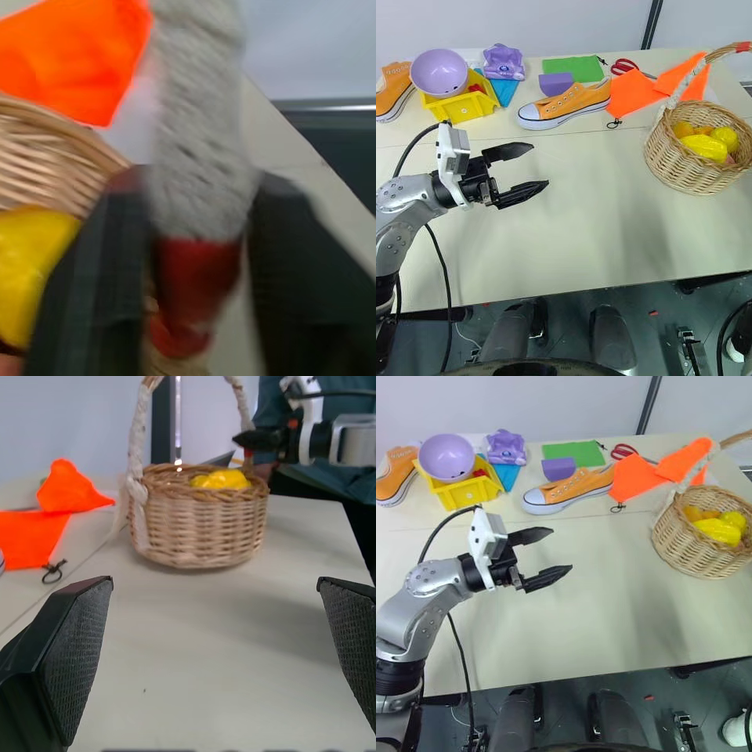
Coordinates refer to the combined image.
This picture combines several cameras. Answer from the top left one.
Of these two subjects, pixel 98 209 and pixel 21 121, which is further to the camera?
pixel 21 121

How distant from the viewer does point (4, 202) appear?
0.208 meters

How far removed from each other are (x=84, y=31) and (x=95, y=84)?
0.174 ft

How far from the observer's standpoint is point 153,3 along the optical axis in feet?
0.219

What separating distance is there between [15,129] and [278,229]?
6.54 inches

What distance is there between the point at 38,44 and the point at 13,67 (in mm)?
31

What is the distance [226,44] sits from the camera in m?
0.068

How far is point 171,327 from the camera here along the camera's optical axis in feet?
0.308

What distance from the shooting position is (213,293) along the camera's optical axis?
84 millimetres

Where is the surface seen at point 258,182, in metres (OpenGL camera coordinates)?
(0.011, 0.001, -0.078)

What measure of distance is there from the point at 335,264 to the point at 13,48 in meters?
0.377

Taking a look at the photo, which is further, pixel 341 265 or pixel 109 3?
pixel 109 3

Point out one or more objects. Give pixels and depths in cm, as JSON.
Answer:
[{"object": "fruits", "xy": [13, 263], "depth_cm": 16.6}]

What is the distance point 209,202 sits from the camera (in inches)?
2.93

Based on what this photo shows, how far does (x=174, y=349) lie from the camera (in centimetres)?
10.5

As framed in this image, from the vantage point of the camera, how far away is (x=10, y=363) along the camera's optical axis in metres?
0.149

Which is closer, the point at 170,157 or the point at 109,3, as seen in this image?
the point at 170,157

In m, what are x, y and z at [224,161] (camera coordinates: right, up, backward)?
(0.006, 0.004, -0.073)
